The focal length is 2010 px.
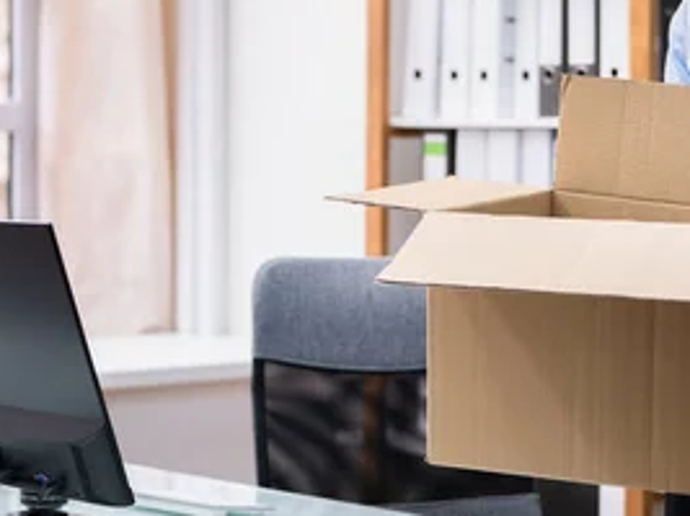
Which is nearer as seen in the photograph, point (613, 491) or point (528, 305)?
point (528, 305)

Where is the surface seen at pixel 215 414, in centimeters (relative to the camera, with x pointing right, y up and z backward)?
(-26, -31, -408)

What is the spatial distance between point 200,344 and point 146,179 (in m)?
0.40

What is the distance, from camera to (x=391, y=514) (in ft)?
8.07

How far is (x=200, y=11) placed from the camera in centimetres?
449

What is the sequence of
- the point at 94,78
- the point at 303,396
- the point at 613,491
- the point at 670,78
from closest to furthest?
1. the point at 670,78
2. the point at 303,396
3. the point at 613,491
4. the point at 94,78

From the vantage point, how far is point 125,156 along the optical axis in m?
4.47

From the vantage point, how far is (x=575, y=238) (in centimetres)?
184

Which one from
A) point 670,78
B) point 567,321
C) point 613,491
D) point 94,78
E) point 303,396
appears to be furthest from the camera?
point 94,78

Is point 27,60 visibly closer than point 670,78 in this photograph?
No

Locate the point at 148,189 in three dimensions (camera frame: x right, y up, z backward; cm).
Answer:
(-44, 15, -449)

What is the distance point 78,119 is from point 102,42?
7.1 inches

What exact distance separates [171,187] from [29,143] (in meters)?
0.33

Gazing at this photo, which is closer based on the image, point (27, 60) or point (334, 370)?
point (334, 370)

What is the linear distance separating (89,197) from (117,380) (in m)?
0.69

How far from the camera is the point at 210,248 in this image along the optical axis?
452cm

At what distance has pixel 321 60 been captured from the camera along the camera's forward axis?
4301mm

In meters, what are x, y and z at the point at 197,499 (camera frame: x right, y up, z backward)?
(-0.18, -0.30, -2.51)

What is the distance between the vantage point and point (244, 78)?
14.7 ft

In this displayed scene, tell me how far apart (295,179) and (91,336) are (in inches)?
23.4

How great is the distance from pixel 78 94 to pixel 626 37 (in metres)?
1.36

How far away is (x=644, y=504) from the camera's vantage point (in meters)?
3.62

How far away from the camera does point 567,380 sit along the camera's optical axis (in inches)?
78.3
